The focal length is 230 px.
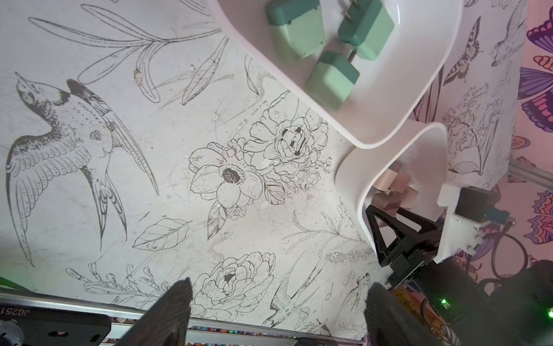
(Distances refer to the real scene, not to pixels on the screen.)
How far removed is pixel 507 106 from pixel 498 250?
1.434ft

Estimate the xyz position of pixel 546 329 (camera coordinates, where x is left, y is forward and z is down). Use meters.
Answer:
(-0.227, 0.198, 0.122)

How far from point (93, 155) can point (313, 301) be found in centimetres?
45.7

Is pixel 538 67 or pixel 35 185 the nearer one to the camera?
pixel 35 185

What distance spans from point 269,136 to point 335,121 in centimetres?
8.2

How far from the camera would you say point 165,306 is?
0.081m

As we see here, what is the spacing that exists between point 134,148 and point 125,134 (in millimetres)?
13

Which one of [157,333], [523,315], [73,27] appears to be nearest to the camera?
[157,333]

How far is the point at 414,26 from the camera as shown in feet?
0.829

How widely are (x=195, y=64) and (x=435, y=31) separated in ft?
0.809

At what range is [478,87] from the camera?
432 millimetres

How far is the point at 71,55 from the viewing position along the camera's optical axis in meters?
0.158

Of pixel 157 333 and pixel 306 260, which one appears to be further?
pixel 306 260

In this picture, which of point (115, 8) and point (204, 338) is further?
point (204, 338)

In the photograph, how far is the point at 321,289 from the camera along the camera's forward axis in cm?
48.6

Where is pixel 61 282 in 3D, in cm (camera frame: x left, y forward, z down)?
(20.1, 22.5, 9.6)

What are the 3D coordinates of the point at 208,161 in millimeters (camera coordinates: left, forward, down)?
(69, 240, -11)

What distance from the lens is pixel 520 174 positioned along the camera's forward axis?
2.488ft

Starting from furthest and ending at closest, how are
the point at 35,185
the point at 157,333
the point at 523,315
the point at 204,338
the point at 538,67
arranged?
the point at 538,67 > the point at 204,338 > the point at 523,315 > the point at 35,185 > the point at 157,333

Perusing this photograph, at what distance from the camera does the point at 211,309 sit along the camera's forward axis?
34.7cm

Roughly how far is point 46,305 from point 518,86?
2.844ft

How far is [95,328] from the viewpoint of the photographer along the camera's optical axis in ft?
0.831

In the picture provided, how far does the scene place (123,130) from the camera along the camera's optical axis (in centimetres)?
19.2
